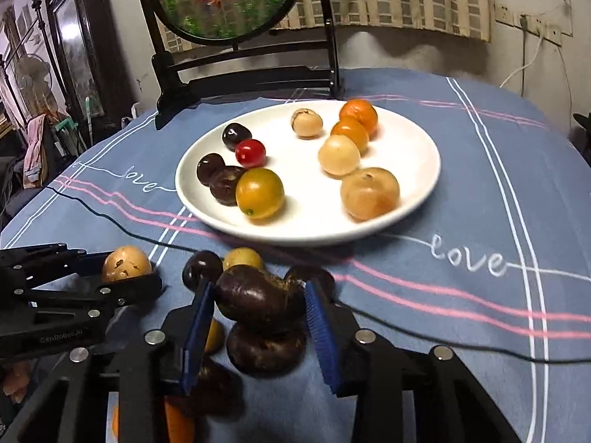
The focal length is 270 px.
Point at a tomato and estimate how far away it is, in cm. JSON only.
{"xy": [249, 152], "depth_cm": 26.4}
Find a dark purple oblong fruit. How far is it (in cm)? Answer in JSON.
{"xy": [210, 164], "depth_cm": 25.4}
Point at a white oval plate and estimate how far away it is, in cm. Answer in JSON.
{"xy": [312, 217], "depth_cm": 21.0}
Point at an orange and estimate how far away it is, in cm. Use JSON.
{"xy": [348, 126], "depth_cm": 24.8}
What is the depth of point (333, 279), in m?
0.16
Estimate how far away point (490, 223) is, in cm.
15.9
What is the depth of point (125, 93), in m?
1.36
